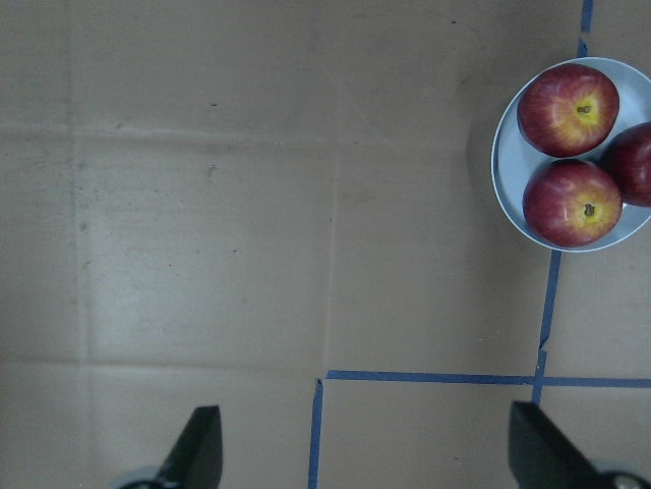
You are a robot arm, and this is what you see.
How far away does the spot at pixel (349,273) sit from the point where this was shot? about 47.8cm
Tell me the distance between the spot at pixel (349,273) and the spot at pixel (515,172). about 19.1cm
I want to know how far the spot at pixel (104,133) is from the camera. about 44.3cm
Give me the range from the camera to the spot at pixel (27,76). about 43.1cm
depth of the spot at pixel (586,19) about 44.5cm
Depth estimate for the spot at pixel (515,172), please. about 46.1cm
